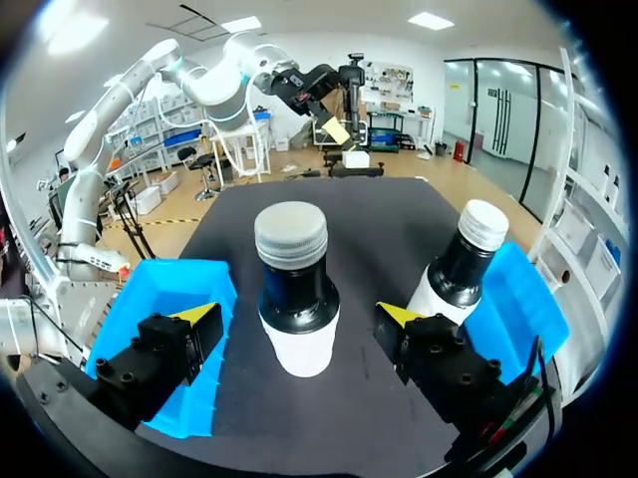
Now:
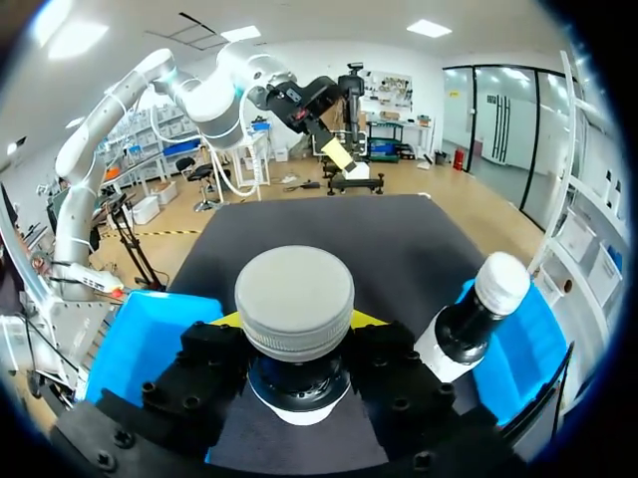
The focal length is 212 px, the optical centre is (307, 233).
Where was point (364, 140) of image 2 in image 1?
[364, 130]
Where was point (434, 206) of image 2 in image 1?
[430, 188]
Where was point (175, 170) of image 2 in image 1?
[177, 160]
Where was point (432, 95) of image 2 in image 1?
[433, 87]
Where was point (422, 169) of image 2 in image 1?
[422, 159]
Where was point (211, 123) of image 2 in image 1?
[219, 107]
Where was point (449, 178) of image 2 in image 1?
[449, 169]
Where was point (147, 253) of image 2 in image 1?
[149, 241]
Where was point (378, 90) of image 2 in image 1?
[378, 80]
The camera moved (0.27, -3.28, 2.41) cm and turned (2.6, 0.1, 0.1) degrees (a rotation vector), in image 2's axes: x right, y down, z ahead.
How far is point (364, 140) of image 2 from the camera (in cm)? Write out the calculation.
Same point in image 1: (364, 130)
Lens distortion: too large to triangulate
Depth ~ 328.8 cm
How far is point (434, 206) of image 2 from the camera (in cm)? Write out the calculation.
Same point in image 1: (430, 188)
Lens distortion: too large to triangulate
Depth ~ 56.3 cm
